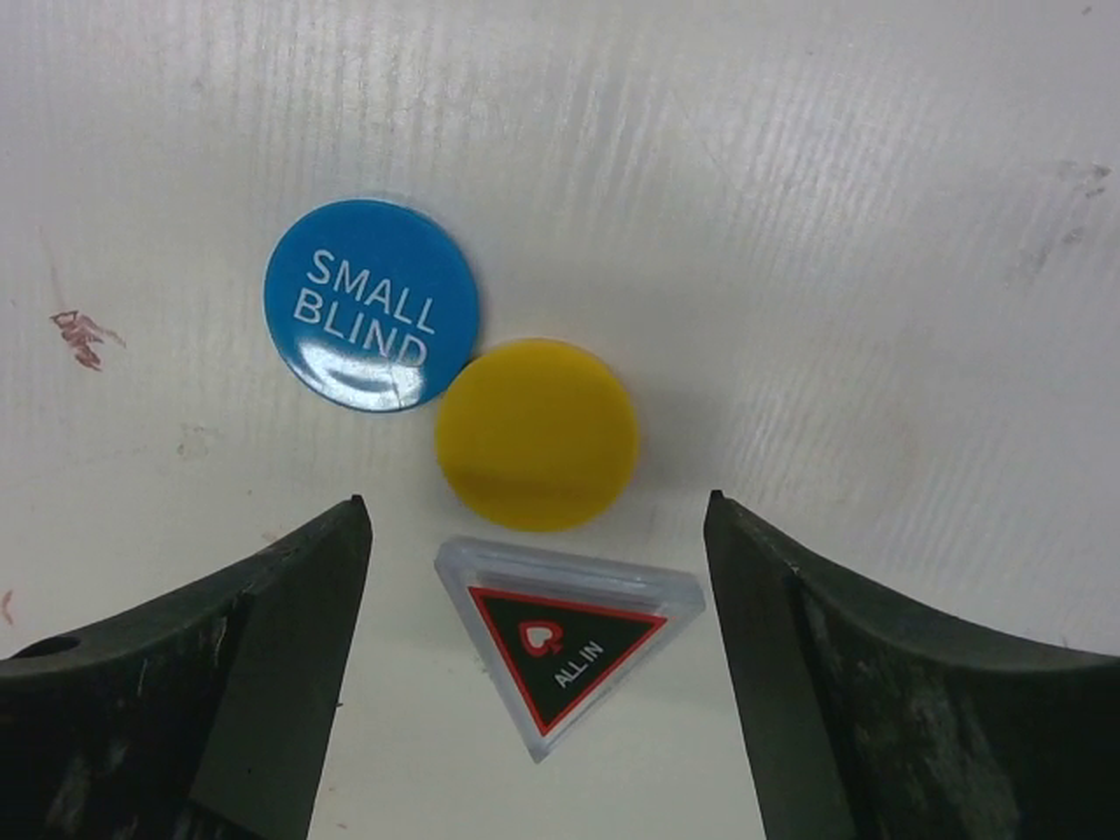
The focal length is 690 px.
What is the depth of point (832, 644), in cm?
8.0
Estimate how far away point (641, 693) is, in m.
0.201
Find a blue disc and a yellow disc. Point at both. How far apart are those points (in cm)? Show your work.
Blue disc: at (371, 305), depth ~ 16.0 cm
Yellow disc: at (536, 434), depth ~ 17.1 cm
Offset in the image plane ~ 4.9 cm
Depth offset = 17.1 - 16.0 = 1.1 cm
Straight-line distance = sqrt(offset in the image plane**2 + depth offset**2) = sqrt(4.9**2 + 1.1**2) = 5.0 cm
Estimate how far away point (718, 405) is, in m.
0.169
